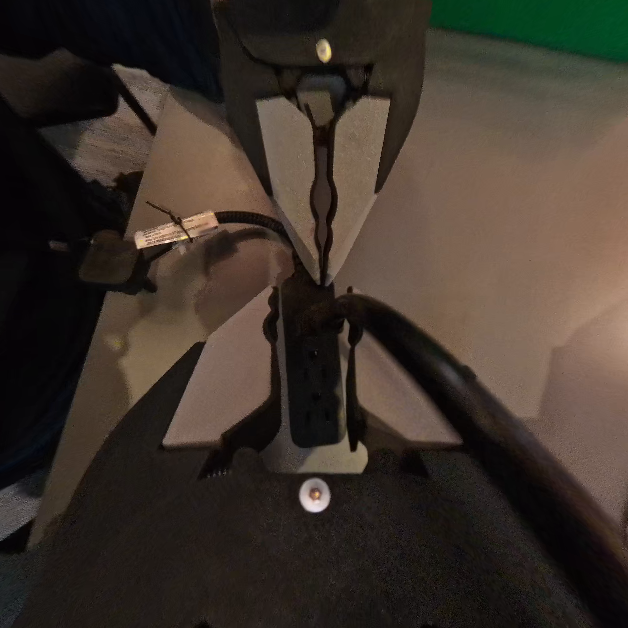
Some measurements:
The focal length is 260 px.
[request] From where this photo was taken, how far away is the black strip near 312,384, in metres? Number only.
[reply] 0.182
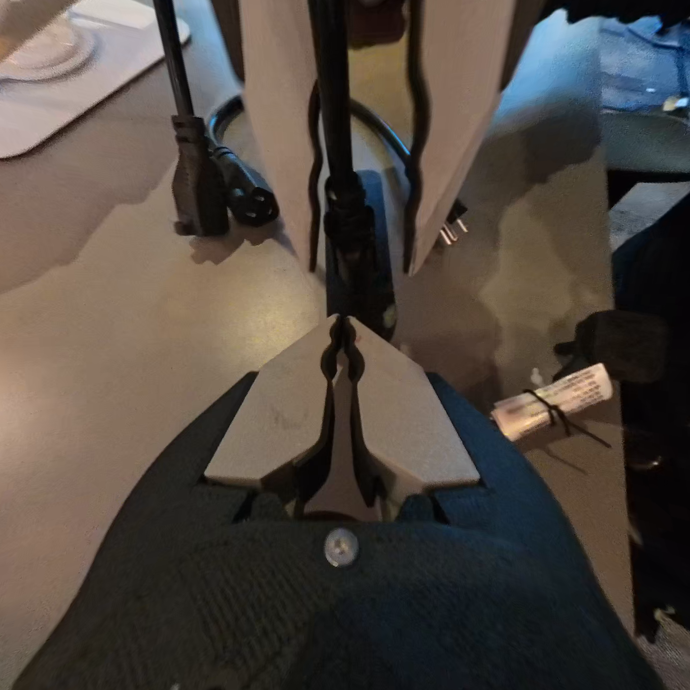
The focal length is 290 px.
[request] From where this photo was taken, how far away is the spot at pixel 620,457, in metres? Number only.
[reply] 0.160
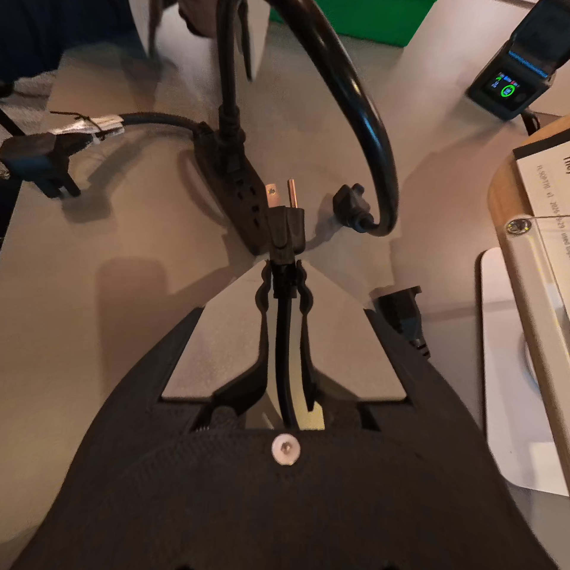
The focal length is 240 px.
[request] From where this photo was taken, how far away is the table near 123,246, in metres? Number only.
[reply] 0.204
